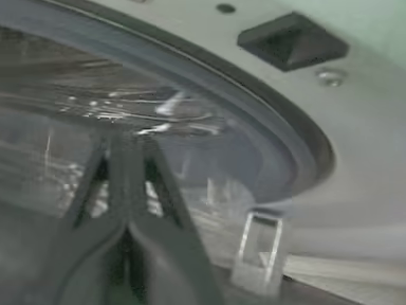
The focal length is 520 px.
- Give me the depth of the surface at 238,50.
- Approx. 16.6 centimetres
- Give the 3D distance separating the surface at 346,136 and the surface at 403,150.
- Approx. 2.3 centimetres
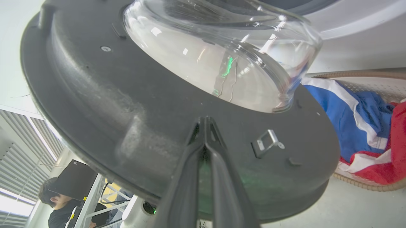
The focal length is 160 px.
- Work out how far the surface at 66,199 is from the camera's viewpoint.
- Approx. 120.9 centimetres
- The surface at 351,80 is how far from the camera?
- Approx. 37.5 centimetres
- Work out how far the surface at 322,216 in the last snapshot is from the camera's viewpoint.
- Approx. 46.2 centimetres
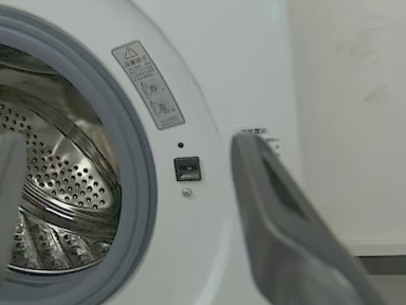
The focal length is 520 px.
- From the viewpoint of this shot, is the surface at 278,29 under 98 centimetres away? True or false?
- True
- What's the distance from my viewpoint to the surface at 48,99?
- Approx. 83.8 centimetres
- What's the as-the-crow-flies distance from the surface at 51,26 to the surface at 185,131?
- Approx. 15.0 centimetres
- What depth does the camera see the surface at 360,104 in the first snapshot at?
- Approx. 18.7 centimetres
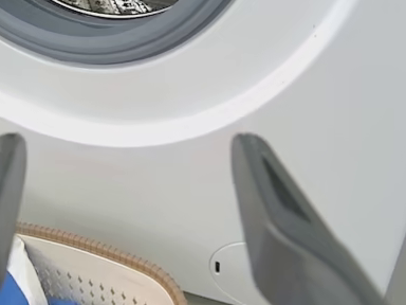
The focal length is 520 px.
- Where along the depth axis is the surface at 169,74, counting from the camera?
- Approx. 46.3 centimetres
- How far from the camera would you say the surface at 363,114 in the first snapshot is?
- Approx. 19.5 centimetres
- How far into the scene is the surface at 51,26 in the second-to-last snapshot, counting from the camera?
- Approx. 43.9 centimetres
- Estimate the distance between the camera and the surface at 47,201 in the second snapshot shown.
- Approx. 120.0 centimetres
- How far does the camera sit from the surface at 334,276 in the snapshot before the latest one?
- Approx. 8.1 centimetres
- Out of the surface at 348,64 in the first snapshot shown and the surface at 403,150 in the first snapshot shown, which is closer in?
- The surface at 348,64 in the first snapshot shown
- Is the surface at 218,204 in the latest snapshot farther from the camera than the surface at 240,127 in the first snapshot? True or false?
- True
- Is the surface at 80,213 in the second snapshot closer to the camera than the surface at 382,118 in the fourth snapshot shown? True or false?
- False
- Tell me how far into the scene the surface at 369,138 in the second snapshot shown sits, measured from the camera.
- Approx. 35.0 centimetres
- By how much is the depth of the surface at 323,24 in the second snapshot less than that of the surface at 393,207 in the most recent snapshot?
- 13.7 centimetres
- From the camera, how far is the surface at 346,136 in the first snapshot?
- Approx. 22.0 centimetres
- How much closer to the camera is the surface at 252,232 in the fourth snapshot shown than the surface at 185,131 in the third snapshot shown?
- 36.0 centimetres
